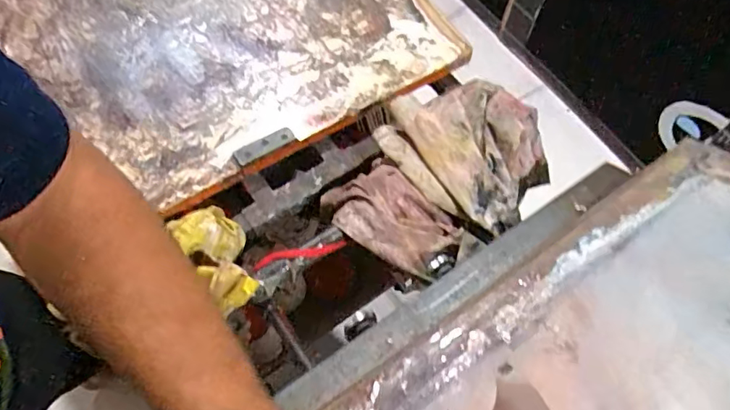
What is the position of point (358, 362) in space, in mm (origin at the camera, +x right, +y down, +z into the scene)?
(-5, 136, 459)

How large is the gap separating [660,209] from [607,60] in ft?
4.277

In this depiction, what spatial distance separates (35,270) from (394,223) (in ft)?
1.078

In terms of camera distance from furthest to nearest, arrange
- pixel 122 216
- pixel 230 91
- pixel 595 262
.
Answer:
pixel 230 91
pixel 595 262
pixel 122 216

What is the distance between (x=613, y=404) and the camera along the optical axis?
1.197ft

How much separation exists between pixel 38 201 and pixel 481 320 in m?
0.329

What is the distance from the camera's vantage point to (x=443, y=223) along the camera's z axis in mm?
567

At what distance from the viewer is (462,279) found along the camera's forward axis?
0.488 meters

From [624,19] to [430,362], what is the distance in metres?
1.416

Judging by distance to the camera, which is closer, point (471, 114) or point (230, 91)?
point (471, 114)

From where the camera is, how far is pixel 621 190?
1.669 feet

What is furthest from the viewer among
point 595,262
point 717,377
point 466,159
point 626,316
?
point 466,159

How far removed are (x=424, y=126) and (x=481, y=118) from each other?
0.226 feet

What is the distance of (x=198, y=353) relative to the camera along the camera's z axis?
1.031 ft

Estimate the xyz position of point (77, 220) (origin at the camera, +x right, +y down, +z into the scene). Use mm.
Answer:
(-157, 9, 303)

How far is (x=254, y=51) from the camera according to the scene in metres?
0.719

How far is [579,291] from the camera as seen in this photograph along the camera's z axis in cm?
44.0

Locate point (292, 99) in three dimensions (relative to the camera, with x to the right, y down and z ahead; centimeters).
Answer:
(-9.0, -13.3, 68.8)

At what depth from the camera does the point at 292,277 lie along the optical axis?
57.3 centimetres

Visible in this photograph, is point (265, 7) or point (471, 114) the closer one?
point (471, 114)

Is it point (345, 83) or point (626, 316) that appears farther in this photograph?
point (345, 83)

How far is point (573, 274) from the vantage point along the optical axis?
0.455 m

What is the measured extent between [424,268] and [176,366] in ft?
0.927
